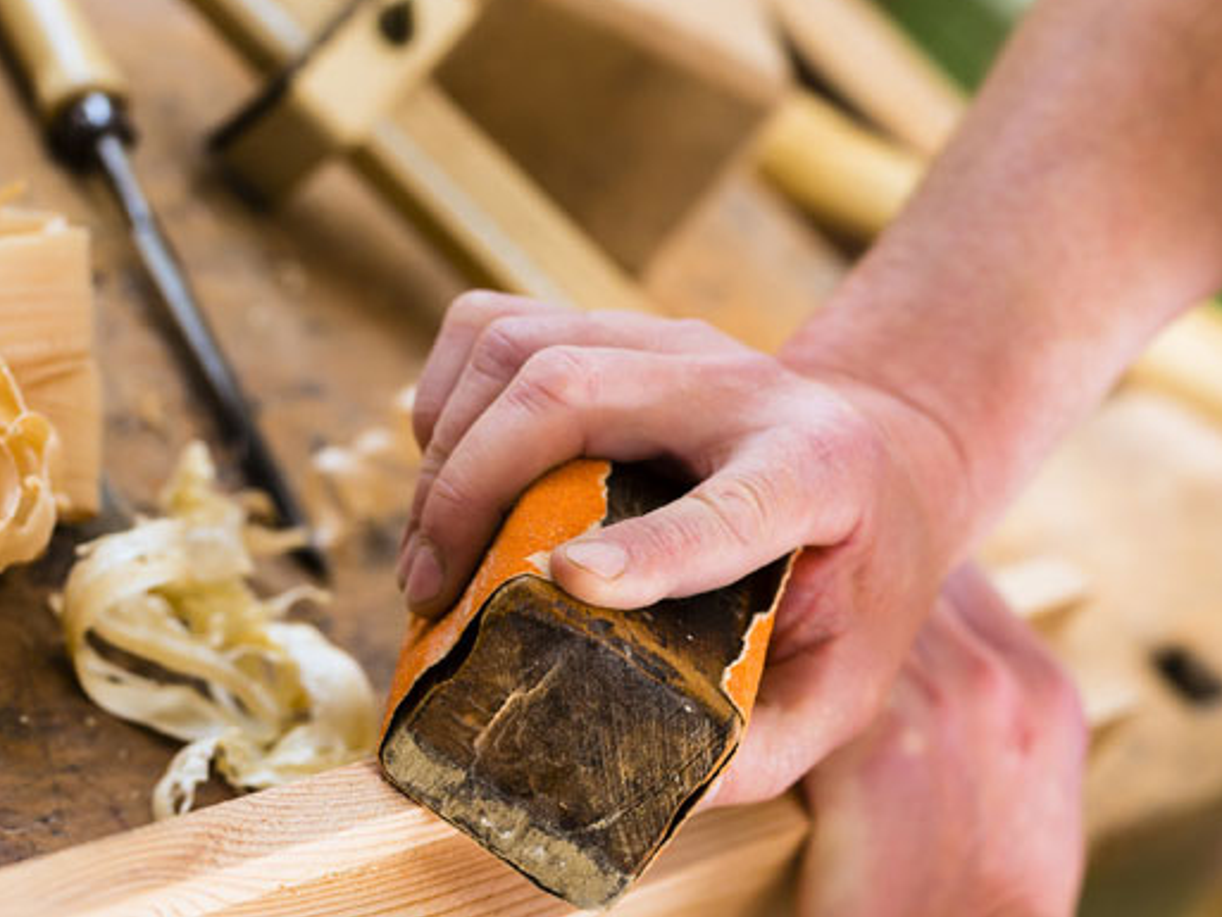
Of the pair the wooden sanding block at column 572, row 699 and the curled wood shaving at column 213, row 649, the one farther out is the curled wood shaving.
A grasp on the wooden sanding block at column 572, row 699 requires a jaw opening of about 0.071 meters.
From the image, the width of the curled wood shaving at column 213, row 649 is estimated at 0.056 meters.
